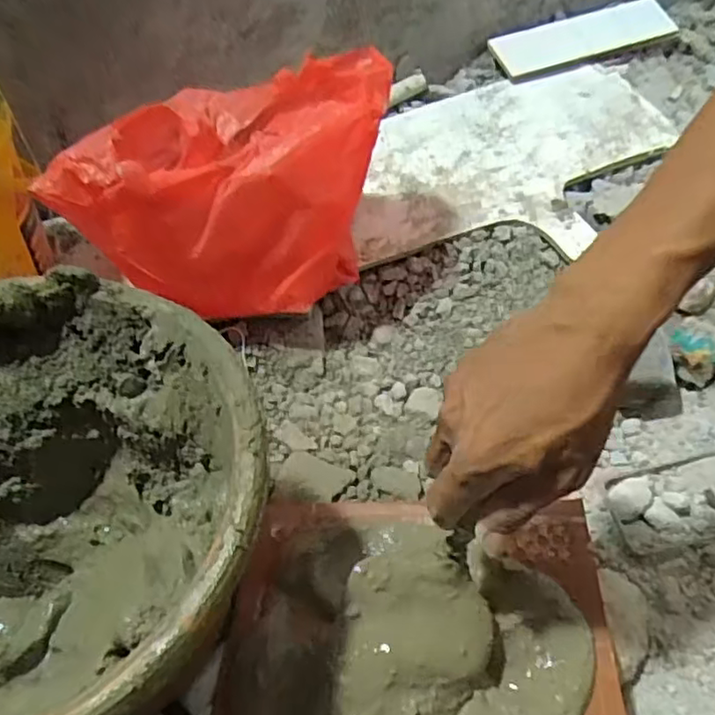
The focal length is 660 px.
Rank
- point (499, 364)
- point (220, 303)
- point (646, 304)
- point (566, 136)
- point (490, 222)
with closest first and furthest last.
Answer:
point (646, 304) → point (499, 364) → point (220, 303) → point (490, 222) → point (566, 136)

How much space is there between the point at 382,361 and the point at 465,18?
19.86 inches

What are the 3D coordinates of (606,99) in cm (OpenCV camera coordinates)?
(30.7, -31.9, 81.2)

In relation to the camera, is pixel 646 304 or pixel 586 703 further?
pixel 586 703

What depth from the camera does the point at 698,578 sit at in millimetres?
495

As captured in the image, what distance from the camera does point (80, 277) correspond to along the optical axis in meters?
0.384

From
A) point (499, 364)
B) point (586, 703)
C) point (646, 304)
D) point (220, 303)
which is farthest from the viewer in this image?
point (220, 303)

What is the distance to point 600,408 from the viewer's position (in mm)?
303

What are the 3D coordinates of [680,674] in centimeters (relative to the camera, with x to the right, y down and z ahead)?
(22.4, 22.0, 45.6)

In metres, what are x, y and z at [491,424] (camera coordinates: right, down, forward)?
(0.065, 0.033, 0.319)

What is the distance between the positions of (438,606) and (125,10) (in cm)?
59.5

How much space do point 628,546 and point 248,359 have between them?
0.358 m

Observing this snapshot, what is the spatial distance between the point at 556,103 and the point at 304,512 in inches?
23.16

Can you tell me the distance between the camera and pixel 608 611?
1.465 ft

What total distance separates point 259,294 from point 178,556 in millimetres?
276

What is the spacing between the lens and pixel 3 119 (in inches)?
20.22

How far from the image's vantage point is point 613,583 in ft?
1.538

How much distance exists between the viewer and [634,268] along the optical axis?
29.8 centimetres

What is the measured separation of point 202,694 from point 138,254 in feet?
1.059

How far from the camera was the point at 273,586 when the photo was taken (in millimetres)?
466

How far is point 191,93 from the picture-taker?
57.4 centimetres

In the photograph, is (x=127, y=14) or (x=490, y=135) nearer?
(x=127, y=14)

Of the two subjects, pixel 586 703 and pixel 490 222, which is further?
pixel 490 222
